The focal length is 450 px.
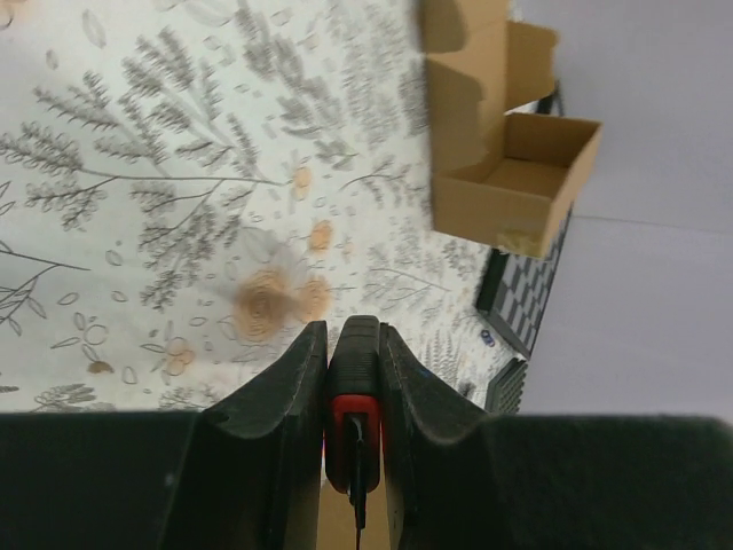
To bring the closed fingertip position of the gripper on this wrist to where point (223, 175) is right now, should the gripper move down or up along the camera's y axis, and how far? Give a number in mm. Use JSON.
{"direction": "up", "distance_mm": 64}

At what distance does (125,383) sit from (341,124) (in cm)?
17.4

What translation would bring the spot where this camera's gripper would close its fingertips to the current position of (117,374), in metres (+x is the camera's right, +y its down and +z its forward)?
(-0.094, 0.020, 0.027)

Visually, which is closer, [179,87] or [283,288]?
[179,87]

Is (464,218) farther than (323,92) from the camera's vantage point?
Yes

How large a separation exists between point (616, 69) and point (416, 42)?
0.346 metres

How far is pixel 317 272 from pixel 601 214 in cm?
81.8

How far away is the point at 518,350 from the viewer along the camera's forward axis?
27.01 inches

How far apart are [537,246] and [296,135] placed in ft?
0.678

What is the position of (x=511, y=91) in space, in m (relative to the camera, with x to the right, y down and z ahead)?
(0.157, -0.192, 0.456)

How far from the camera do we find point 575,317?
0.871 m

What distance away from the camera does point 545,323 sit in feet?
2.928

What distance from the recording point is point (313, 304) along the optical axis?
0.271m

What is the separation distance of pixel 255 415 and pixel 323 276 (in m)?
0.202

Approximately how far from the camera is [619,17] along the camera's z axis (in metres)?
0.450

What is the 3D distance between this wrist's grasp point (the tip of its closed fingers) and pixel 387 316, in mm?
206

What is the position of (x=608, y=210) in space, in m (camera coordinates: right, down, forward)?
(0.486, -0.133, 0.862)

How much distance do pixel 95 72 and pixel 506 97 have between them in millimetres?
413

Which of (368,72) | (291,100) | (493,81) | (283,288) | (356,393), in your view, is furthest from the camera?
(493,81)

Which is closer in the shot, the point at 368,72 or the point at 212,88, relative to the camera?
the point at 212,88

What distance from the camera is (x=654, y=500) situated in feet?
0.097

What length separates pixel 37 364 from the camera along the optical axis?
15.1cm

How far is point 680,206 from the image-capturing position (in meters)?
0.762

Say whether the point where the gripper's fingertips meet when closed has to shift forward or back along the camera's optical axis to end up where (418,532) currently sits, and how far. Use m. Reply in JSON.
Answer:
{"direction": "back", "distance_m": 0.088}

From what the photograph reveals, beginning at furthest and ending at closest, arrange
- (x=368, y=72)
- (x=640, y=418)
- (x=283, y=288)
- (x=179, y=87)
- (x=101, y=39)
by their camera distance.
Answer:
(x=368, y=72) > (x=283, y=288) > (x=179, y=87) > (x=101, y=39) > (x=640, y=418)

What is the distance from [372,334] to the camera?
0.468 feet

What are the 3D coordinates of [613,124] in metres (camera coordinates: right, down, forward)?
(0.353, -0.213, 0.613)
